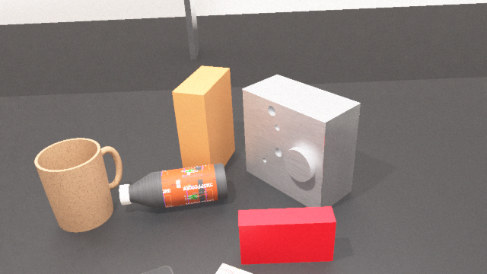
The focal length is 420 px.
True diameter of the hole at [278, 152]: 1.5 centimeters
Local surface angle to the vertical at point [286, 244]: 0°
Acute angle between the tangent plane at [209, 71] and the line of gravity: 90°
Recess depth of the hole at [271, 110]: 0.9 centimeters
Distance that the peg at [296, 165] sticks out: 1.0 centimeters
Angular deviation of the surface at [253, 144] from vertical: 0°
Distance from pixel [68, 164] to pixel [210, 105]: 23.2 centimeters
